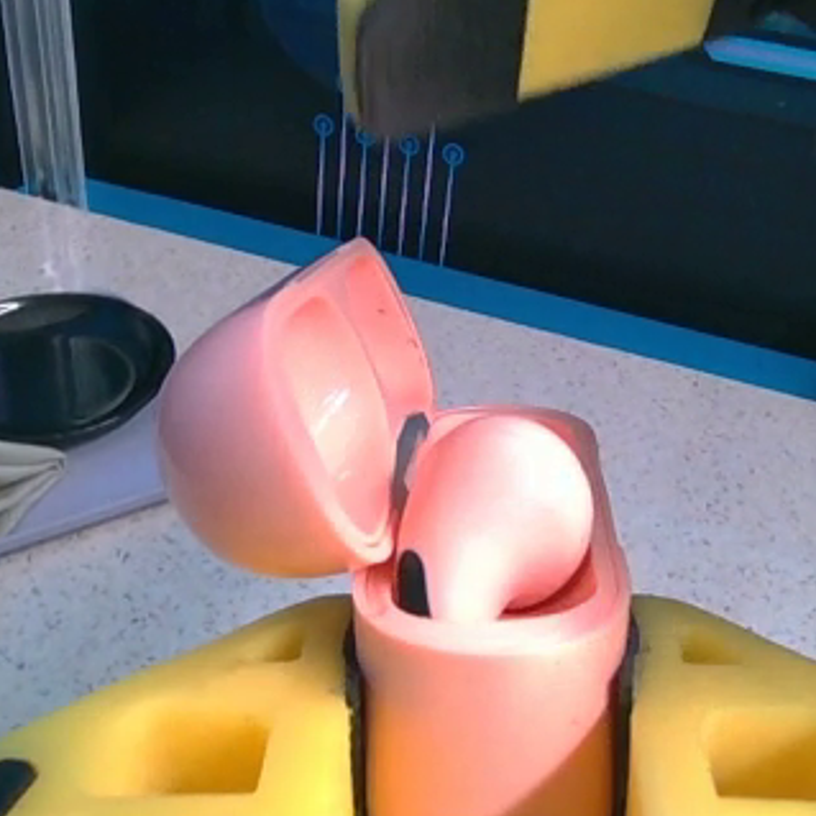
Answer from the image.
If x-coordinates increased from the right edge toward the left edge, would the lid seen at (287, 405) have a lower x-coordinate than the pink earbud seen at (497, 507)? no
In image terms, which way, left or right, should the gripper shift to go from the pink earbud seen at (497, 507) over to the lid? left
